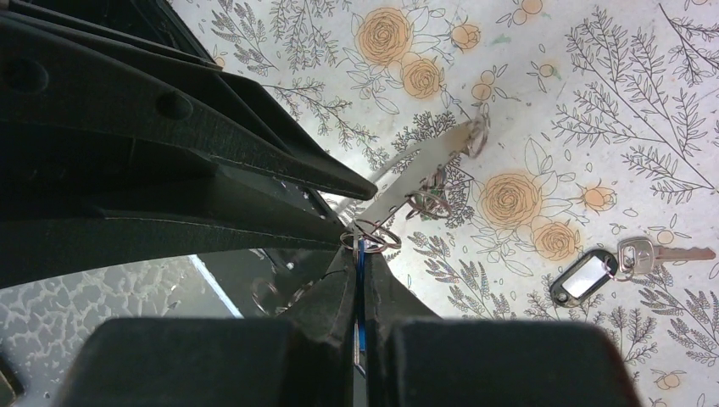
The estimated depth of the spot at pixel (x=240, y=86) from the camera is 15.6 centimeters.
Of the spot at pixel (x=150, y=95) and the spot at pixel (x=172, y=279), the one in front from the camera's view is the spot at pixel (x=150, y=95).
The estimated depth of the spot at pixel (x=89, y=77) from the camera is 9.1 centimeters.
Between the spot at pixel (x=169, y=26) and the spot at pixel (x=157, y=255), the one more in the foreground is the spot at pixel (x=157, y=255).
